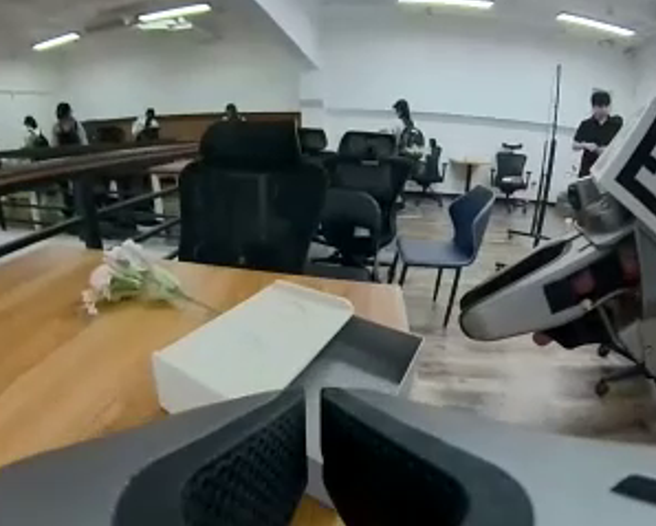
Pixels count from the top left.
Q: Determine the distance from pixel 547,47 to pixel 615,318. I need it in mm. Answer in JSON.
A: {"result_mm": 6147}
Q: Depth comparison between pixel 547,47 and pixel 615,318: which is farther? Answer in JSON.
A: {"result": "pixel 547,47"}
Q: Find the distance between pixel 230,298 and the camera. I need it in mm. Answer in JSON.
A: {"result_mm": 641}
Q: How do pixel 298,168 and pixel 443,229 compare, which is closer to the camera? Answer in JSON.
A: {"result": "pixel 298,168"}
